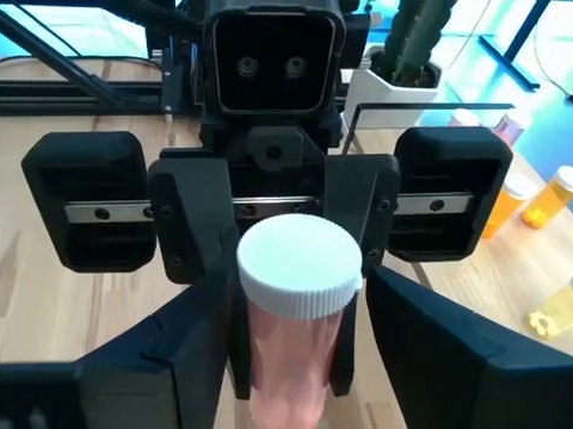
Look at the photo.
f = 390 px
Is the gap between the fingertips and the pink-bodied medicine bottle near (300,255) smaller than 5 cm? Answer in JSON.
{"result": true}

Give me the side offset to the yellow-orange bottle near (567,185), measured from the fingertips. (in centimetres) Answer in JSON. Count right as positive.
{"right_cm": 25.2}

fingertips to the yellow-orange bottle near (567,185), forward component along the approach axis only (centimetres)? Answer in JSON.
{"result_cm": 23.0}

